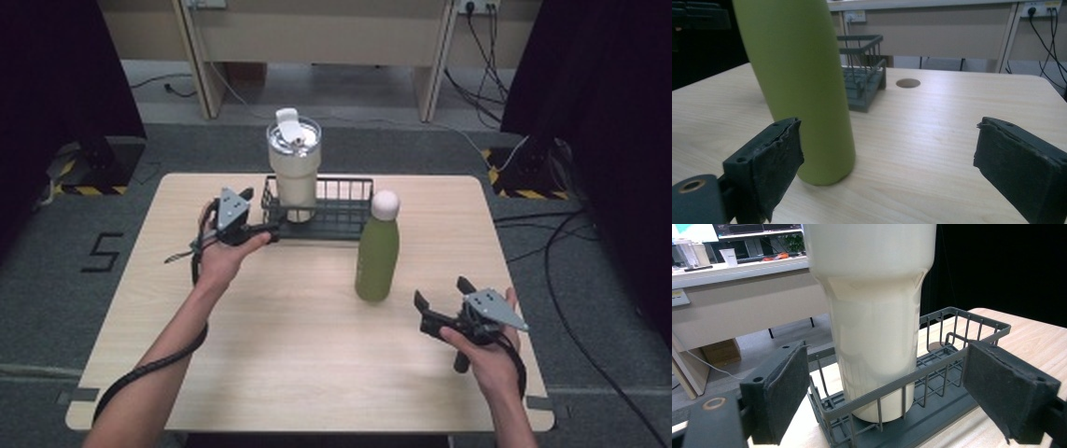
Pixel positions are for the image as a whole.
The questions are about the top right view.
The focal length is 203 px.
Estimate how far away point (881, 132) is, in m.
0.285
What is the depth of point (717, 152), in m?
0.273
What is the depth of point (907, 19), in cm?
146.9
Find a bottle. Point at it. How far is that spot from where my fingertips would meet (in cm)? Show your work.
Where the fingertips would meet: at (885, 123), depth ≈ 11.2 cm
Bottle: at (802, 84), depth ≈ 15.3 cm
Ahead = object depth - fingertip depth = 15.3 - 11.2 = 4.1 cm
Right of the fingertips ≈ -5.9 cm
Down from the fingertips ≈ -2.7 cm
Total distance = sqrt(ahead^2 + right^2 + down^2) = sqrt(4.1^2 + (-5.9)^2 + (-2.7)^2) = 7.7 cm
